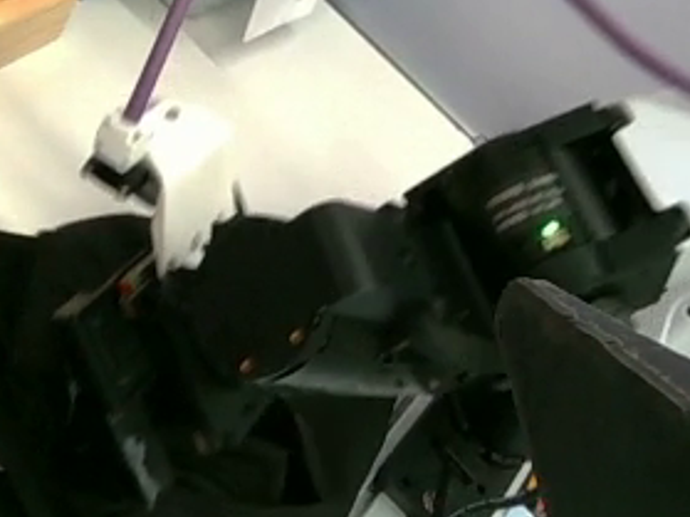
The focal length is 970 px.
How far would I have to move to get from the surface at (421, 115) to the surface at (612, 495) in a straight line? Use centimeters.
About 72.0 cm.

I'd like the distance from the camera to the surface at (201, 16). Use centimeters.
The camera is 70.9 cm from the surface at (201, 16).

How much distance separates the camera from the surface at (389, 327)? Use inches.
Approximately 13.3 in.

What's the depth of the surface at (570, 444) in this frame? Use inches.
About 5.1 in from the camera.

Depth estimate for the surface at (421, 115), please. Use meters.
Depth: 0.821 m.

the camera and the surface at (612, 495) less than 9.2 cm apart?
no

